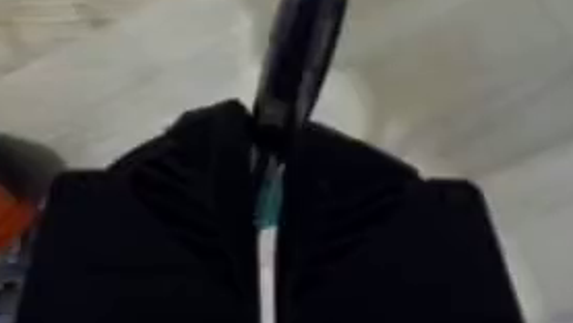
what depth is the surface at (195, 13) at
12.5 inches
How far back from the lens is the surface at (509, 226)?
14.0 inches
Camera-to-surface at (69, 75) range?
13.0 inches
